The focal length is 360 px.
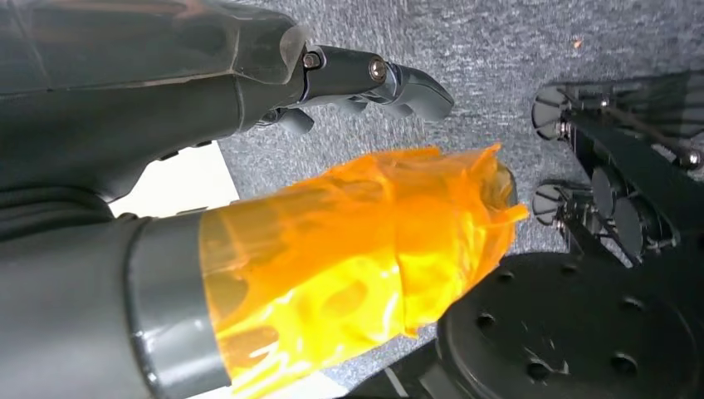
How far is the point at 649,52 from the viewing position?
0.506 m

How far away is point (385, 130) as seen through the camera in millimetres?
855

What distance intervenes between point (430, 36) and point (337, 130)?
1.144ft

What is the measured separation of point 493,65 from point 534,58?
0.067 meters

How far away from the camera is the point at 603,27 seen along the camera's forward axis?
51.8 cm

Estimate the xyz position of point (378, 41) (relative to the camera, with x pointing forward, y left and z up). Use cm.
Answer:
(73.6, -5.3, 32.8)

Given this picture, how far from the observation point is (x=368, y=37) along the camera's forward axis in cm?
74.5

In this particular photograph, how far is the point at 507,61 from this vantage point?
0.619m

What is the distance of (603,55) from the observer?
0.538m

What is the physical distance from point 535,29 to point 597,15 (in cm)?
8.3

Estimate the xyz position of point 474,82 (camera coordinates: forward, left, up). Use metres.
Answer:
(0.673, -0.229, 0.224)

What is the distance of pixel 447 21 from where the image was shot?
641 millimetres

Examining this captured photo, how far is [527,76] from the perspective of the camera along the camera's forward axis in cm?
61.3

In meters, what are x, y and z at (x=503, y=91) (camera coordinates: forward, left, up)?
(0.651, -0.275, 0.202)

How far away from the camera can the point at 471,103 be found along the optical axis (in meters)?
0.700
